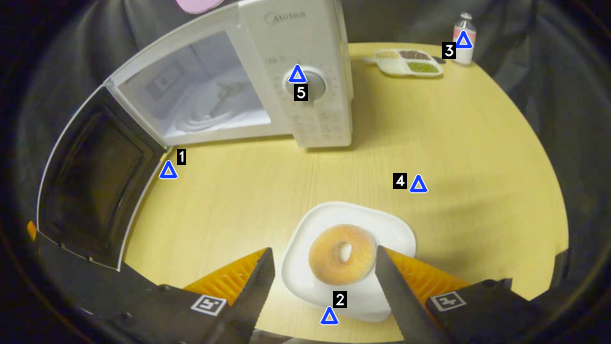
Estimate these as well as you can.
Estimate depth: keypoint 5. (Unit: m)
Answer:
0.176m.
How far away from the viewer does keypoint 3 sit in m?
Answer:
0.266m.
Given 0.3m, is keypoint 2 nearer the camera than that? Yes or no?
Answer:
Yes.
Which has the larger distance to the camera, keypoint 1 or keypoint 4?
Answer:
Keypoint 1.
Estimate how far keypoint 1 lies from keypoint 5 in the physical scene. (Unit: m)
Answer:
0.387m.
